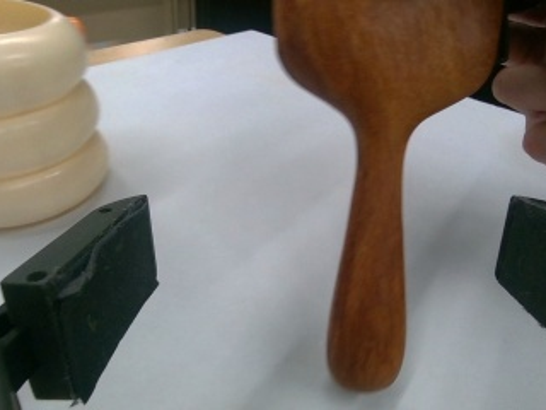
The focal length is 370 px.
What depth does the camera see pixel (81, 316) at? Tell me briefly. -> 6.7 cm.
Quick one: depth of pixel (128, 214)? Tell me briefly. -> Close to 8.8 cm.
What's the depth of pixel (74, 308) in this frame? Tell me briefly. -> 6.5 cm, roughly.
